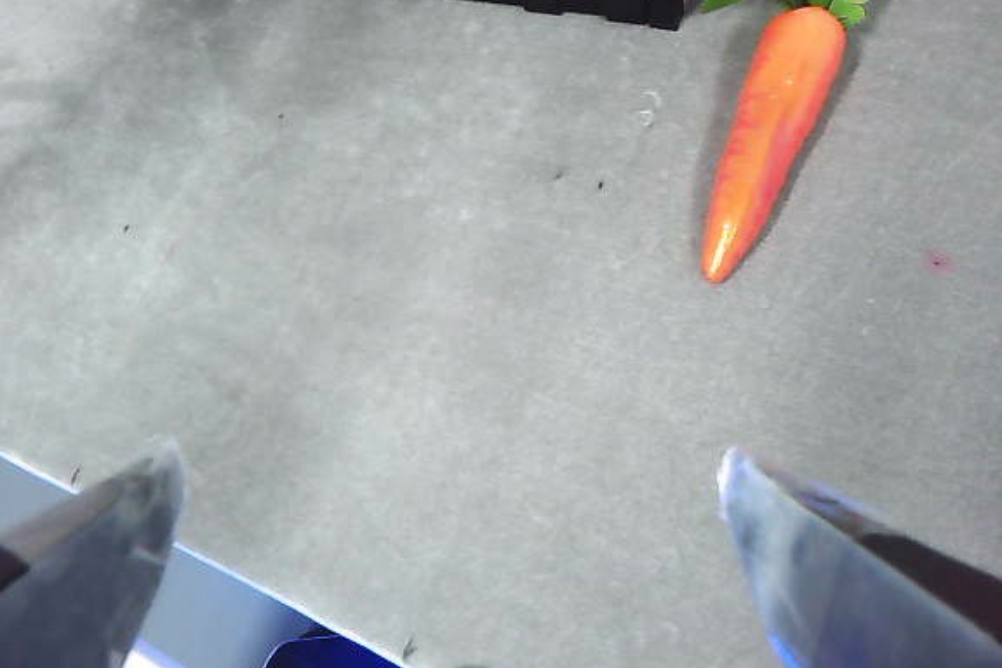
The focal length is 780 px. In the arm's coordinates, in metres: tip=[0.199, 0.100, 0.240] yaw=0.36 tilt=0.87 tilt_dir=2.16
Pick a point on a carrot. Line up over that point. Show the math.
Carrot: pixel (774, 131)
Spot straight below the gripper: (592, 623)
Offset right in the image ≈ 0.102 m
Offset up in the image ≈ 0.208 m
Image right, in the arm's axes = (cos(yaw), sin(yaw)) = (cos(0.36), sin(0.36)) = (0.936, 0.352)
Image up, in the arm's axes = (-sin(yaw), cos(yaw)) = (-0.352, 0.936)
Move = offset right * image right + offset up * image up = 0.102 * (0.936, 0.352) + 0.208 * (-0.352, 0.936) = (0.022, 0.231) m
New position = tip + move = (0.199, 0.100) + (0.022, 0.231) = (0.221, 0.331) m
Length of the move = sqrt(0.022^2 + 0.231^2) = 0.232 m
Lined up to begin with (within 0.02 m)? 0.232 >= 0.02, so no
